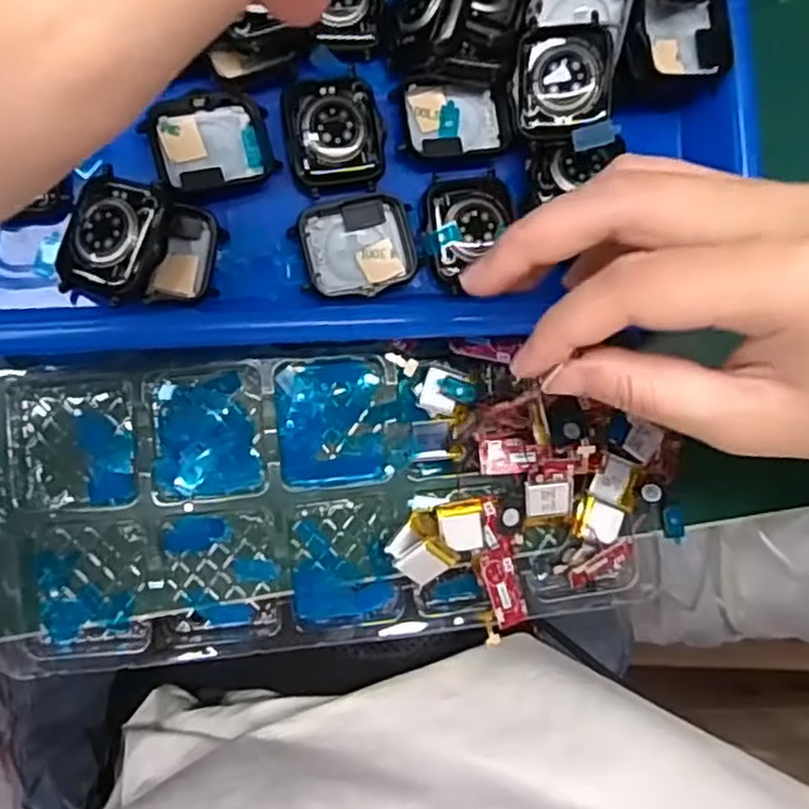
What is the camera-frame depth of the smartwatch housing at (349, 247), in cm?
28.2
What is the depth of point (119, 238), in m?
0.255
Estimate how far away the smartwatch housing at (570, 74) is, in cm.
27.3
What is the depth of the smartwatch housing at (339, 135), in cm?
27.9
